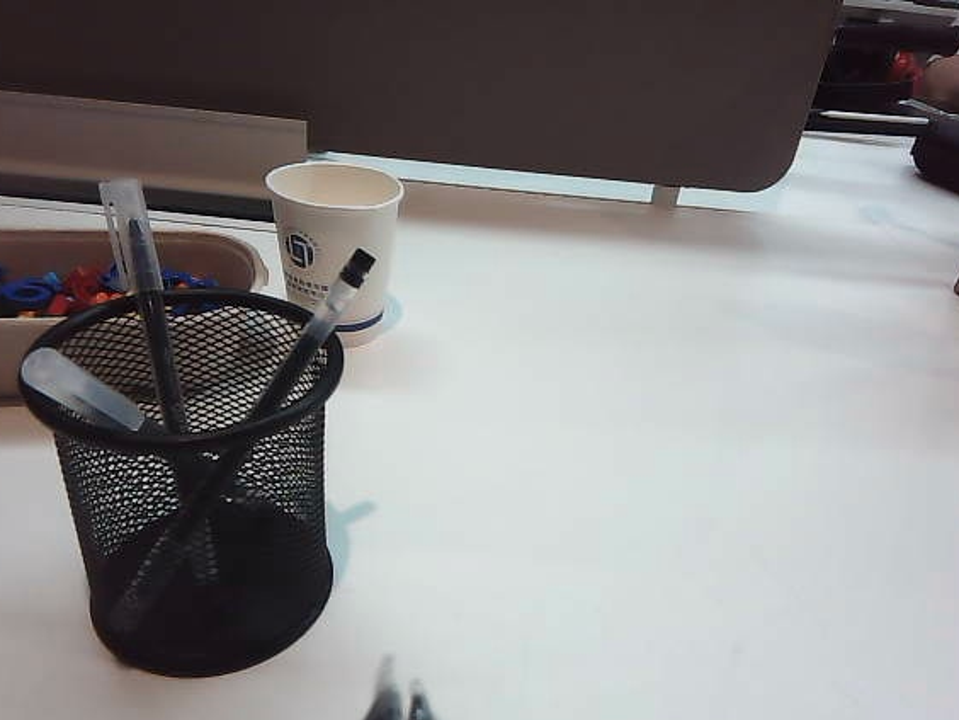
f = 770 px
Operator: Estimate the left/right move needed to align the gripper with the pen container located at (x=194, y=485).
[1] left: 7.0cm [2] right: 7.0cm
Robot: 1
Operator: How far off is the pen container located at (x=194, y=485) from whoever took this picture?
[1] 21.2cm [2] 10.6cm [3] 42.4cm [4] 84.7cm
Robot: 1
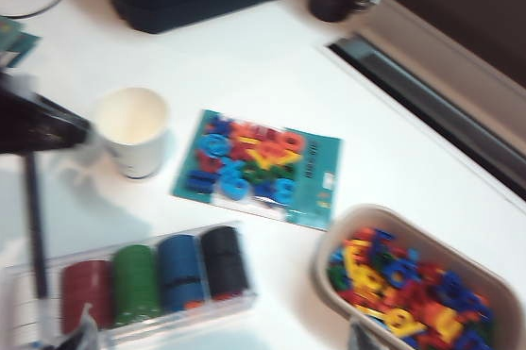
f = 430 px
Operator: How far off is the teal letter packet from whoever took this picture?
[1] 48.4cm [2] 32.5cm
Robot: 1
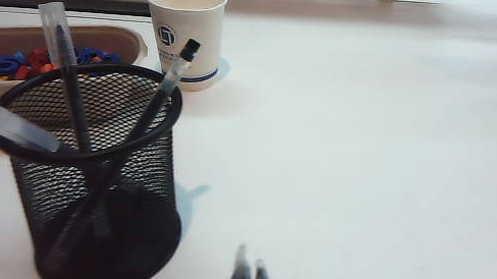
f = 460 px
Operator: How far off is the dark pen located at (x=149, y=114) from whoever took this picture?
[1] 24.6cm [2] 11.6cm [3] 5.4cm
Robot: 1
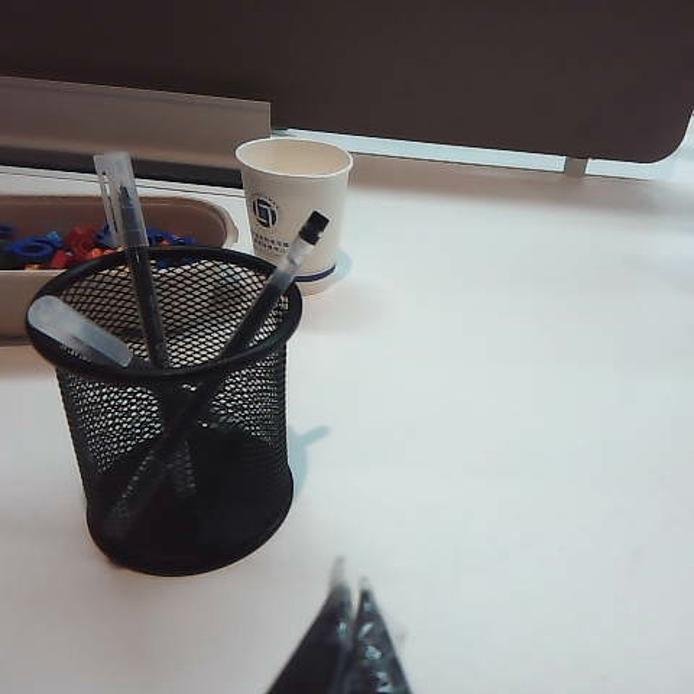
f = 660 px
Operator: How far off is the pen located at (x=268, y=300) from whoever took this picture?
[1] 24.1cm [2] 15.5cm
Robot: 1
